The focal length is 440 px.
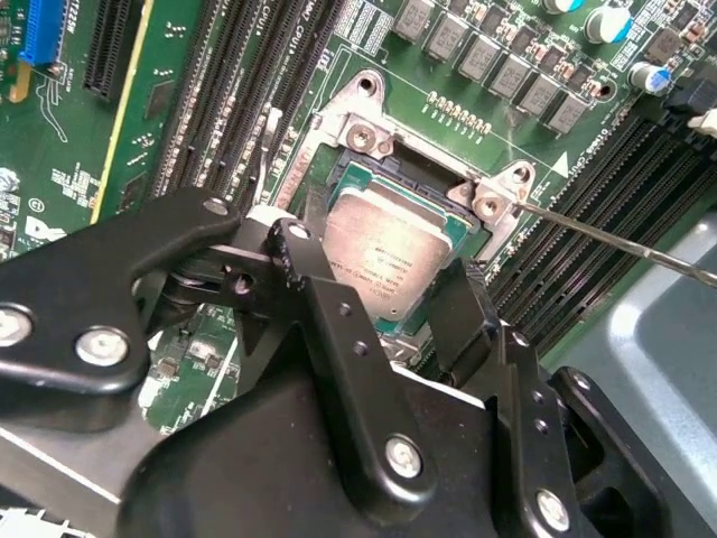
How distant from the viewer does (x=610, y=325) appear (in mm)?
166

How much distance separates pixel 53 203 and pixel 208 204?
85 millimetres

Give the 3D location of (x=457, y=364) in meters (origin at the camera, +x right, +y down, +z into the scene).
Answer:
(0.028, 0.028, 0.124)

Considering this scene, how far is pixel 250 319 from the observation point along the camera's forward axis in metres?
0.108

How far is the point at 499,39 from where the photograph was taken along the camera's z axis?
121 mm

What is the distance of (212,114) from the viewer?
13.2 cm

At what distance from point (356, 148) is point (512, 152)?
0.049 m

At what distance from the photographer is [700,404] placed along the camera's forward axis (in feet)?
0.422

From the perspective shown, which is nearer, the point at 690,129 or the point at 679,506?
the point at 679,506

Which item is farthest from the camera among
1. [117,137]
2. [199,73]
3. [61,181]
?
[61,181]

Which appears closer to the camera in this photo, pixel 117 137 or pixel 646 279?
pixel 117 137

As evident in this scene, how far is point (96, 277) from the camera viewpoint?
0.229 feet

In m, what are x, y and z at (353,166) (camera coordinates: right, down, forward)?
(-0.001, -0.031, 0.138)

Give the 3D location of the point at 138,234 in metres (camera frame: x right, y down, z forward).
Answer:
(-0.041, -0.006, 0.083)

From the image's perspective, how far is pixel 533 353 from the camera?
4.48 inches

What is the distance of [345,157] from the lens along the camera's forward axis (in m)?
0.136

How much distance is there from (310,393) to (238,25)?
0.102 m

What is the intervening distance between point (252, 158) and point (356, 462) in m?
0.105

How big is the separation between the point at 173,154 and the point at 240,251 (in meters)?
0.056

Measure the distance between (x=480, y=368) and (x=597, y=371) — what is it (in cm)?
7.5

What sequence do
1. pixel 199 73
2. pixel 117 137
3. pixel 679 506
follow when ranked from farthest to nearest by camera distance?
pixel 199 73 > pixel 117 137 > pixel 679 506

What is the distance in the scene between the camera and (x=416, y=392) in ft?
0.283

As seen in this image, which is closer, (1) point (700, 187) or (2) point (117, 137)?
(2) point (117, 137)
